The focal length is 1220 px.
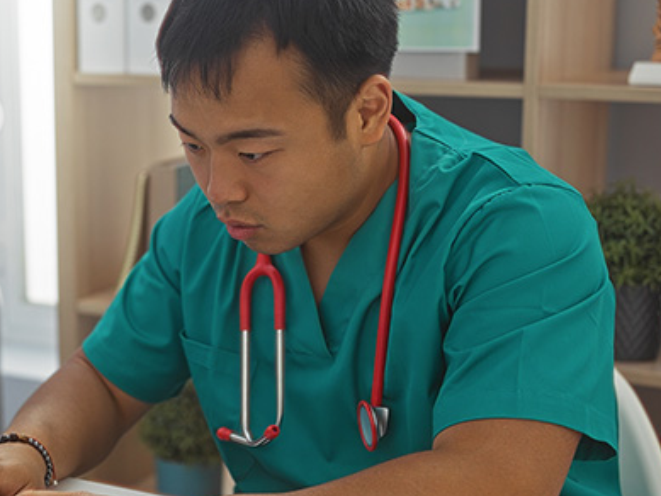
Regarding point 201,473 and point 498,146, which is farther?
point 201,473

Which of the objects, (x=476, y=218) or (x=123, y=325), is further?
(x=123, y=325)

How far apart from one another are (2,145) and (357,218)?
6.06 feet

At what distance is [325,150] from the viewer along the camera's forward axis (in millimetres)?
1136

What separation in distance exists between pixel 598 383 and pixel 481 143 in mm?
314

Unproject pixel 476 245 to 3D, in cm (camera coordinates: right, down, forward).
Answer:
(14, 0, 116)

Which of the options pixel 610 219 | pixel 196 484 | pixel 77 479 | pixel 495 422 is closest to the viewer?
pixel 495 422

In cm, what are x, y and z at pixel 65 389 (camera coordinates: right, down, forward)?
(-30, 16, 135)

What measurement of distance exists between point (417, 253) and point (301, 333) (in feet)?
0.51

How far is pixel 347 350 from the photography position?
4.08 ft

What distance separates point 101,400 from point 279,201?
0.38 m

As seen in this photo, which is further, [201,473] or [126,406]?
[201,473]

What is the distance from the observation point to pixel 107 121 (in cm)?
228

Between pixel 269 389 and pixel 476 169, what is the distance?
1.06 feet

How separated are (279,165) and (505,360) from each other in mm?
268

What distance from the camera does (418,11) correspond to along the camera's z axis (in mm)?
1930

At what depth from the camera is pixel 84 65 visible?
219 cm

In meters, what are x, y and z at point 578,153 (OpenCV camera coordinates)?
(0.41, -0.16, 2.07)

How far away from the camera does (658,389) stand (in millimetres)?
2227

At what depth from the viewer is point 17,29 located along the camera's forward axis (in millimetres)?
2874

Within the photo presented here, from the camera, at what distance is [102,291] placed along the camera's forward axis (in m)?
2.33

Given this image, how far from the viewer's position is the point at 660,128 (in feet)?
7.03

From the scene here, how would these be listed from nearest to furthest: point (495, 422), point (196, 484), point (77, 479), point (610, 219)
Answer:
point (495, 422) → point (77, 479) → point (610, 219) → point (196, 484)
